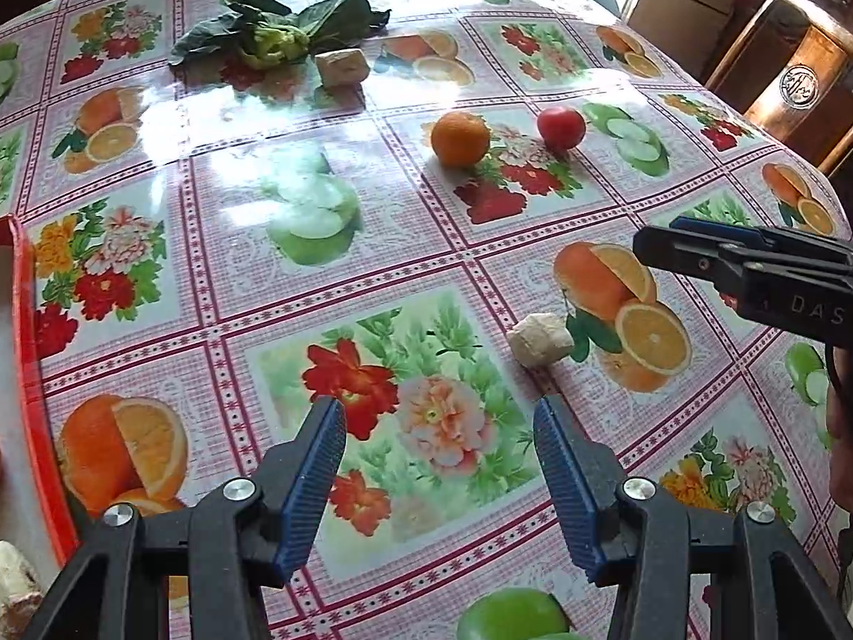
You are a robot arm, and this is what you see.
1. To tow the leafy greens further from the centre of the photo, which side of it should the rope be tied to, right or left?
Left.
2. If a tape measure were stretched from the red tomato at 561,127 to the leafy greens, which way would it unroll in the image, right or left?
Left.
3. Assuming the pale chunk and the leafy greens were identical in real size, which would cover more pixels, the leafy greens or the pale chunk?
The pale chunk.
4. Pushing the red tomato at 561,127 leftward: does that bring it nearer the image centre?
Yes.
